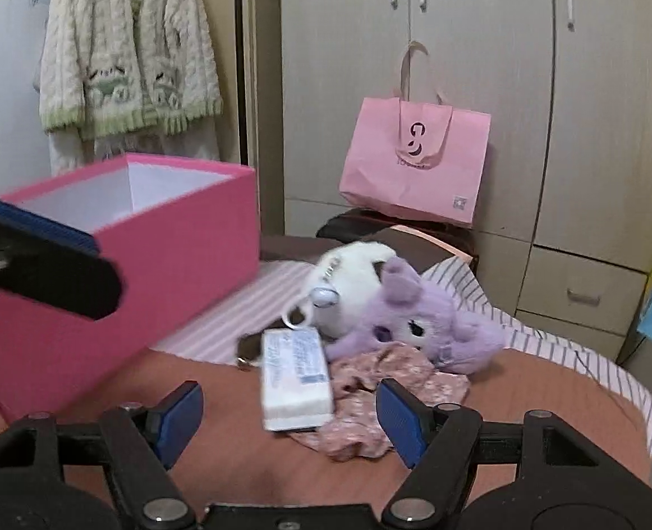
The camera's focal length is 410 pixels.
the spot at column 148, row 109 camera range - 1.037 metres
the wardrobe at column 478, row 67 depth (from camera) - 0.842 metres
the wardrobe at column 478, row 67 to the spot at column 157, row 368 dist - 0.910 metres
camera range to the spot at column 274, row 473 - 0.209 metres
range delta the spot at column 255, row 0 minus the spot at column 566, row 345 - 0.750 metres
